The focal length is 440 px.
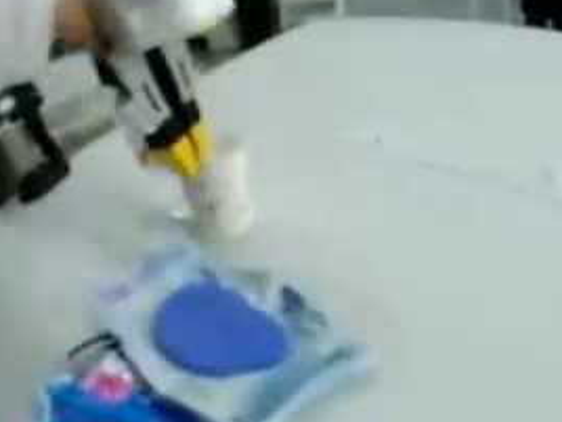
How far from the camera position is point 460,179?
411 mm

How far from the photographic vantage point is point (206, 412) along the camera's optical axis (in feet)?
0.71

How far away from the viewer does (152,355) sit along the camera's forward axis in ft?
0.89

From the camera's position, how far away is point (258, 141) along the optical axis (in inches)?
22.71

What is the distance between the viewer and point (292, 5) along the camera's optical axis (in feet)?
9.31

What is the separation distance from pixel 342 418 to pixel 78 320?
253 mm

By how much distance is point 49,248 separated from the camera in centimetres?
48.0

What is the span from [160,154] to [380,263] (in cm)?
19.2

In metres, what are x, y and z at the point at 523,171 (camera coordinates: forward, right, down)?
(0.400, 0.248, -0.046)

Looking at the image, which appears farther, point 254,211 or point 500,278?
point 254,211

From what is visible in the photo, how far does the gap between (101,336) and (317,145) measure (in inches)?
13.05

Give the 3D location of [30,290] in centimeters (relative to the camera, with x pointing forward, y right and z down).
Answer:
(41.5, -26.6, 8.3)

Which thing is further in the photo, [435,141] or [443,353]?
[435,141]

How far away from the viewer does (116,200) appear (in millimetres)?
539

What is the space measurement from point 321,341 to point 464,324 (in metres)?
0.10

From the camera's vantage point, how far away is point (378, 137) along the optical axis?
512 millimetres

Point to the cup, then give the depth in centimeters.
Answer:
(219, 192), 38.5 centimeters

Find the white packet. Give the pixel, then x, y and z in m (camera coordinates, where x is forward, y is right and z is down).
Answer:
(227, 330), at (0.291, -0.035, 0.080)

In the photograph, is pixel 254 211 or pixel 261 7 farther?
pixel 261 7
